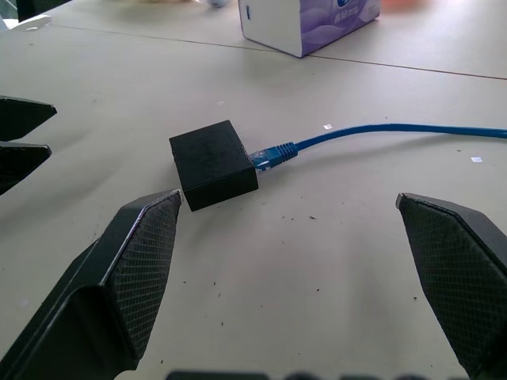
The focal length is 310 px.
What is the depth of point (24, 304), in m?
0.155
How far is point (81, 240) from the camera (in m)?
0.182
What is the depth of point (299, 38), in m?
0.280
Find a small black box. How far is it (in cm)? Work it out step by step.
Pixel: (215, 168)
Edge pixels: (179, 175), (246, 153)
Apparent size = √((246 - 179)² + (175 - 153)²) = 71 px
Physical size ≈ 4.1 cm
Depth = focal length × physical size / apparent size = 310 × 4.1 / 71 = 17.9 cm
